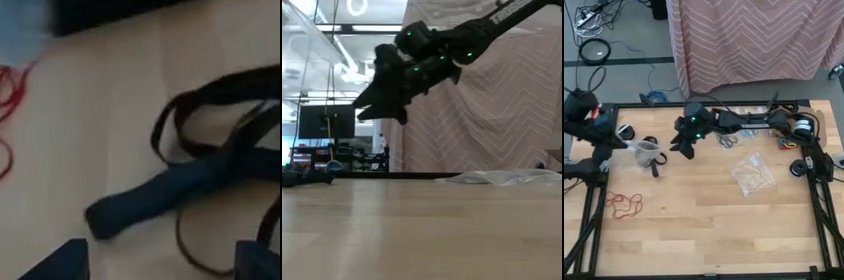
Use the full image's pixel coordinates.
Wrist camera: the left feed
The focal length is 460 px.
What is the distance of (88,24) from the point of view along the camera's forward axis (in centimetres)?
41.5

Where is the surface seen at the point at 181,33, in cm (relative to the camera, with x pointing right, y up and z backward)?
(3.2, 8.4, -37.5)

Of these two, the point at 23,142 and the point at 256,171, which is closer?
the point at 256,171

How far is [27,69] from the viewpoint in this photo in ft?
1.333

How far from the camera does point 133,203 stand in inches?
10.44

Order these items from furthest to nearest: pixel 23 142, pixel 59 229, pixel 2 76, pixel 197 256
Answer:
pixel 2 76, pixel 23 142, pixel 59 229, pixel 197 256

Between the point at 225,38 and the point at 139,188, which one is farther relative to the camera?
the point at 225,38

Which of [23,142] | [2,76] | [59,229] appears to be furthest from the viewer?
[2,76]

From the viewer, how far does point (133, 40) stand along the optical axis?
1.275ft

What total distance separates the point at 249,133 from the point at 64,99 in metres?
0.163

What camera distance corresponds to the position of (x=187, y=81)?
341 millimetres

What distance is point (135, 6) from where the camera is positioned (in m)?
0.404

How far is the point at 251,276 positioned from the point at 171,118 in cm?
23.4

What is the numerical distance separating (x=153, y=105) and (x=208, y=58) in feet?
0.182

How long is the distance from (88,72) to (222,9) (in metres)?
0.118

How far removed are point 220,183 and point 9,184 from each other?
15.5cm

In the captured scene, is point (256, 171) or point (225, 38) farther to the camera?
point (225, 38)

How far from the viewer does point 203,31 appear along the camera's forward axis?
369 millimetres

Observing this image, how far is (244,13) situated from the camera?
1.209ft

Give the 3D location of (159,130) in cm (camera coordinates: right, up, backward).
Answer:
(1.2, 0.5, -30.4)

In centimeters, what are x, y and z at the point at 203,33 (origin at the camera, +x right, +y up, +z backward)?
(4.8, 8.2, -36.9)

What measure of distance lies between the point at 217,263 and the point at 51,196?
0.125m

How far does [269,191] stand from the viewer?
0.865ft
